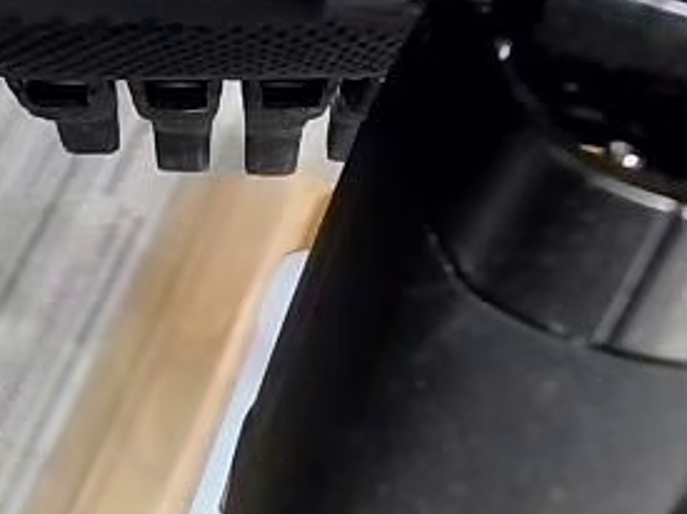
What distance separates pixel (28, 203) from pixel (610, 318)?
[a] 26 inches
[b] 53 inches
Answer: a
Am I right that pixel (28, 203) is closer to the camera than pixel (435, 353), or not?
[a] No
[b] Yes
Answer: a
Guess how far pixel (151, 435) is from the lens.
[a] 37 inches
[b] 25 inches
Answer: b
How far from pixel (151, 435) is pixel (88, 310)?
[a] 3 inches
[b] 10 inches
[c] 19 inches
[d] 6 inches
Answer: d
Tell me the distance between the camera and pixel (610, 318).
[a] 3 inches
[b] 2 inches
Answer: a
